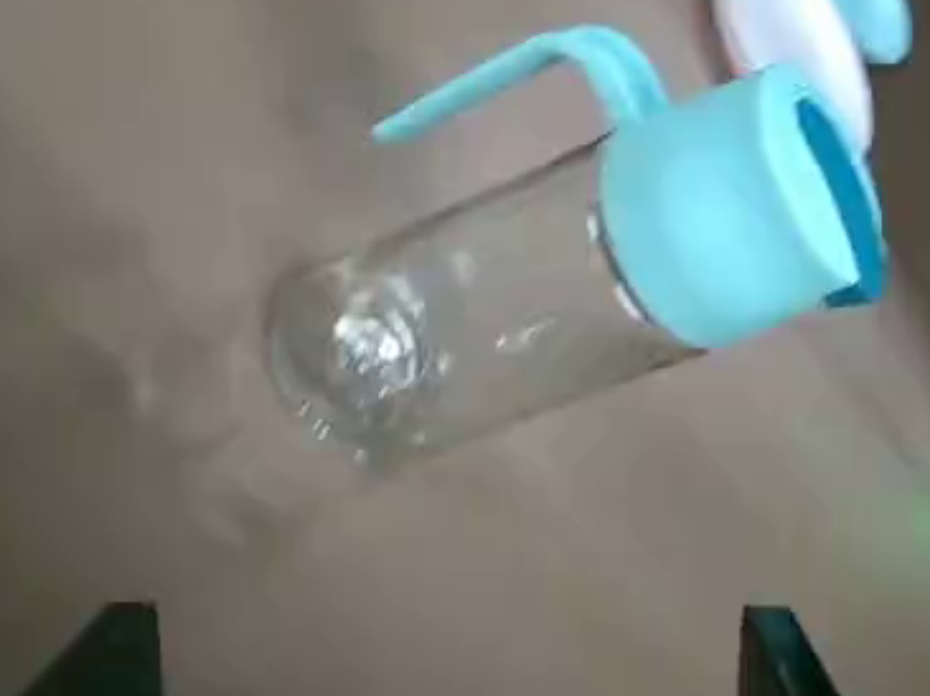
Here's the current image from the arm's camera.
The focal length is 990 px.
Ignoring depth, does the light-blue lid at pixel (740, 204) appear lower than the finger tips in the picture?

No.

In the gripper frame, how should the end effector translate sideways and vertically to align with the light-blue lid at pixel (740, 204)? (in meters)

The gripper should go 0.062 meters to the right and 0.063 meters up.

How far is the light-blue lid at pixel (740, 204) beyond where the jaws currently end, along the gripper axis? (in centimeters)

Roughly 9.1 centimeters ahead of the tips.

